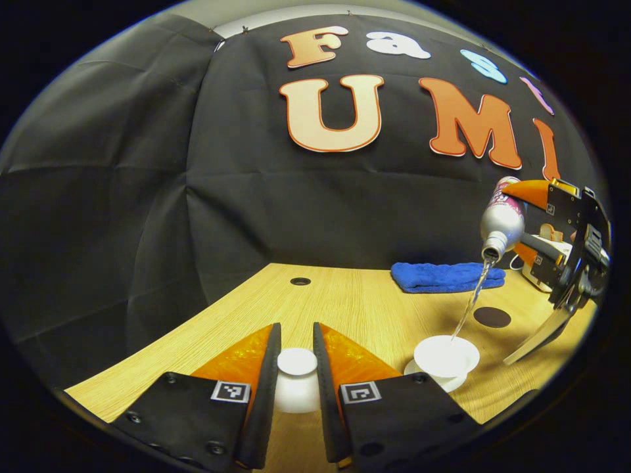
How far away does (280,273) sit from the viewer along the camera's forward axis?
2.062 feet

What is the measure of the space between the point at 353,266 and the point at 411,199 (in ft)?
0.968

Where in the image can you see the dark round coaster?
[491,316]

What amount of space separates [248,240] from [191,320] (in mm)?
394

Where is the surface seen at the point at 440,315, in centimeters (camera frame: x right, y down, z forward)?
(26.6, 18.1, 35.3)

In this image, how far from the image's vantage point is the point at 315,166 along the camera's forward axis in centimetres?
58.5

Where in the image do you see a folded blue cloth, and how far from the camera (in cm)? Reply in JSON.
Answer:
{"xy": [443, 275], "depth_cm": 51.6}

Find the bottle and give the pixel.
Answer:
(501, 221)

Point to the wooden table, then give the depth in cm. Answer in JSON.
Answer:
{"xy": [357, 306], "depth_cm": 42.8}

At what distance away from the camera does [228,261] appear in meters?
0.665

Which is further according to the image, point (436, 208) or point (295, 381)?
point (436, 208)

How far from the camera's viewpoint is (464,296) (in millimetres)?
421

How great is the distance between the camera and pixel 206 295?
0.690 m

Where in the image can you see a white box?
[562, 246]

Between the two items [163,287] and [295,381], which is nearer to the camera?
[295,381]

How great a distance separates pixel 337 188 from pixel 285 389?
22.70 inches

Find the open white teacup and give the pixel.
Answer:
(445,357)

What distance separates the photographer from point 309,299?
0.458 meters

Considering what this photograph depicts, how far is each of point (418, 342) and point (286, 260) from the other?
0.503 meters

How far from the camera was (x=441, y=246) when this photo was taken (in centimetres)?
57.5

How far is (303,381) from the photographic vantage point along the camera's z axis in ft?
0.268

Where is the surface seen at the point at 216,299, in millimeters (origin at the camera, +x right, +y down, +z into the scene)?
(-368, 269, 695)

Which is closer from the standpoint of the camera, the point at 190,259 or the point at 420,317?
the point at 420,317
